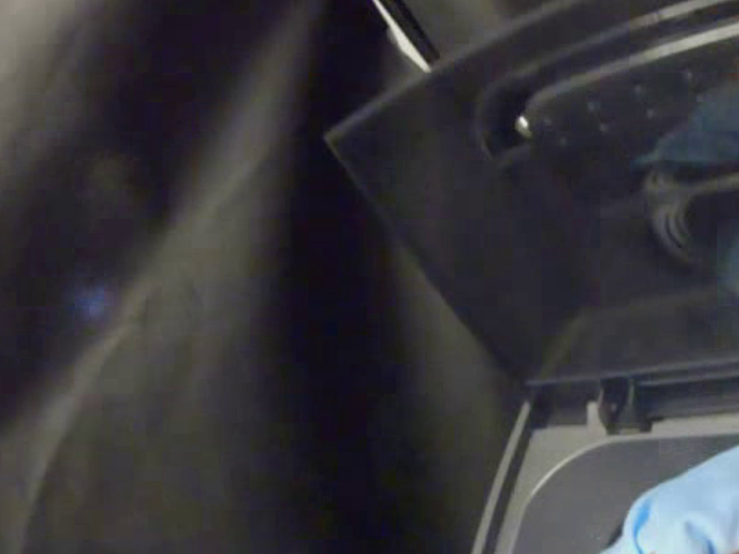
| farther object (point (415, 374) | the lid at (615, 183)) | point (415, 374) |
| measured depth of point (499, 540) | 28.3 cm |
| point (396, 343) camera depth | 43.5 cm |
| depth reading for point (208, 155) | 38.5 cm |
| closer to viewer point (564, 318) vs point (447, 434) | point (564, 318) |
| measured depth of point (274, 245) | 40.0 cm |
